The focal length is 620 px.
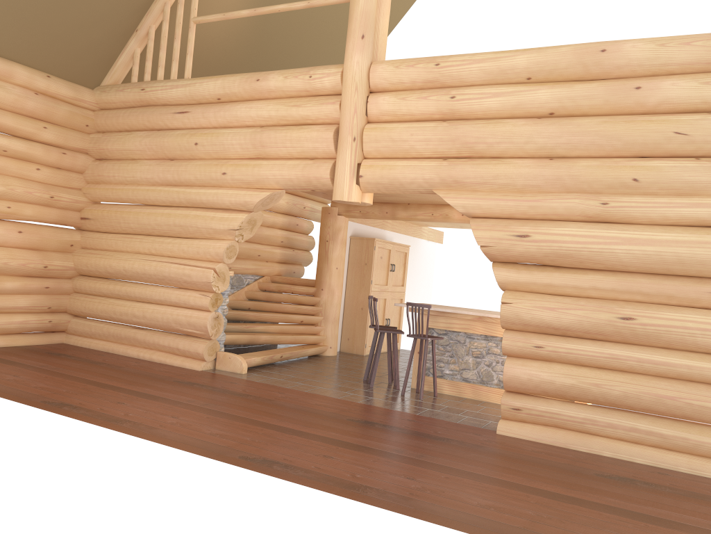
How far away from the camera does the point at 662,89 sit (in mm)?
6519

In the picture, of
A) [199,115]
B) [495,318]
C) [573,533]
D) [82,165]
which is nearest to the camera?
[573,533]

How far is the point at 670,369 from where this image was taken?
248 inches

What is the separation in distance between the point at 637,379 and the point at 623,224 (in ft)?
5.43

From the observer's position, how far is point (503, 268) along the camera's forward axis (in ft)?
23.7

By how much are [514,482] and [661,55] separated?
15.3ft

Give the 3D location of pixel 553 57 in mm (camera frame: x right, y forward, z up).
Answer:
(2262, 7026, 2389)

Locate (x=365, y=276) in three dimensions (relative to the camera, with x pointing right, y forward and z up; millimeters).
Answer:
(207, 12653, -193)

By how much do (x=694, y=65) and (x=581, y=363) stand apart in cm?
335

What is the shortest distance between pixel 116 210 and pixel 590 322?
7622 millimetres

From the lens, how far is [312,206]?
13.6 metres

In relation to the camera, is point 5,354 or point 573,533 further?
point 5,354

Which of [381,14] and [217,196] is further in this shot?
[217,196]

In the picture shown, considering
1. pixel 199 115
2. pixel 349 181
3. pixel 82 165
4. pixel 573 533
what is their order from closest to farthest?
pixel 573 533
pixel 349 181
pixel 199 115
pixel 82 165

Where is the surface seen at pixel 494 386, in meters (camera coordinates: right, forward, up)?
(2.00, 8.86, -1.72)

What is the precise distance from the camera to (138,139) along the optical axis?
395 inches

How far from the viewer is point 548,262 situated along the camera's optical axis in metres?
6.98

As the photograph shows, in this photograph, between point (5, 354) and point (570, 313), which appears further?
point (5, 354)

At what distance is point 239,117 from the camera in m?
9.18

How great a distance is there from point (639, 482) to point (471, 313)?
3.60m

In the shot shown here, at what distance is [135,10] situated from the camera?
10.1 meters

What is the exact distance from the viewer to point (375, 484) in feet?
16.2

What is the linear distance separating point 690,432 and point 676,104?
3.39 meters
